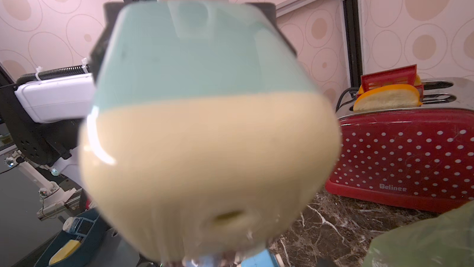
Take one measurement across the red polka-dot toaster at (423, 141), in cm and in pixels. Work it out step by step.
Real size ≈ 23.8 cm
Opposite edges: (413, 208), (433, 79)
Apparent size = √((433 − 413)² + (208 − 79)²) = 131 px
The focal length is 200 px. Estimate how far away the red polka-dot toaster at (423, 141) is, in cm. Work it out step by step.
Distance = focal length × real size / apparent size = 200 × 23.8 / 131 = 36.3 cm
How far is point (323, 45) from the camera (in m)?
0.692
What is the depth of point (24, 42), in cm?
53.4
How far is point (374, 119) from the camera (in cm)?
36.3
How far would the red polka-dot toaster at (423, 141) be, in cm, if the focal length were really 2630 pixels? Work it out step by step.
Distance = focal length × real size / apparent size = 2630 × 23.8 / 131 = 477.8 cm
